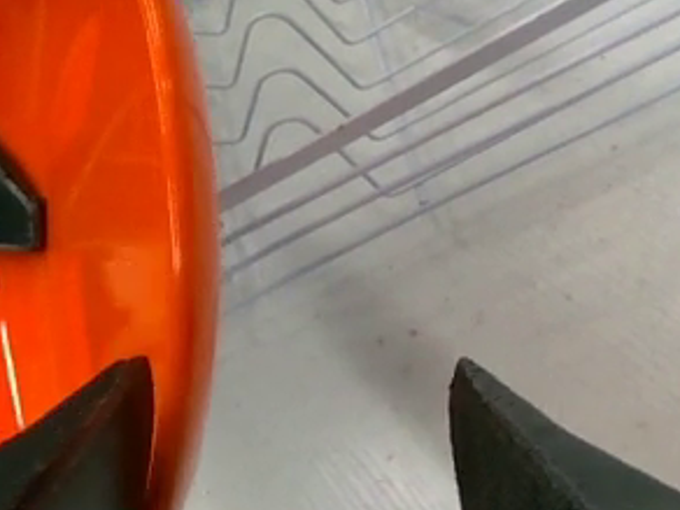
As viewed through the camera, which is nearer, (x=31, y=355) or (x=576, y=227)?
(x=31, y=355)

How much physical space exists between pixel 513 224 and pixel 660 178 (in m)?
0.060

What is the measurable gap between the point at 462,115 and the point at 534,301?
99 mm

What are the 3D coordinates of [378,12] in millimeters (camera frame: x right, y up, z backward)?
(19, 124, -468)

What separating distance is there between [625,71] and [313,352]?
0.589 ft

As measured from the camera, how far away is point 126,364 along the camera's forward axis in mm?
147

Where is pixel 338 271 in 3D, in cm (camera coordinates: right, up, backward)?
(-0.1, -0.7, -42.1)

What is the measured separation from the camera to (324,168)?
0.448 meters

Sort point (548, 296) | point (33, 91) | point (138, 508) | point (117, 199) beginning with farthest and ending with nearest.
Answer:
point (548, 296) > point (33, 91) > point (117, 199) > point (138, 508)

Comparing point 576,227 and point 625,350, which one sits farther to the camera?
point 576,227

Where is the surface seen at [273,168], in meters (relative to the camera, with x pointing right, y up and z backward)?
(-0.023, 0.029, -0.311)

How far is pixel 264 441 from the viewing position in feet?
1.340

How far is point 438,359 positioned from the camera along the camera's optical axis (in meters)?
0.378

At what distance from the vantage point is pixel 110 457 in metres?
0.119

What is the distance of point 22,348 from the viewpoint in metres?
0.233

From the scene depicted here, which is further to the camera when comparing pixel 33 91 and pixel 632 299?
pixel 632 299

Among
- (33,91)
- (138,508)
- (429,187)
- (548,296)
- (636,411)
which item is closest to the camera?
(138,508)

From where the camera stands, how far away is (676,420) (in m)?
0.322

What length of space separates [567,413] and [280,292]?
5.92 inches

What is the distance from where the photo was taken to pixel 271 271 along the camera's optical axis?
1.451ft

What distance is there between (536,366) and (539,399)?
13mm

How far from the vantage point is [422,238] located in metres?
0.404
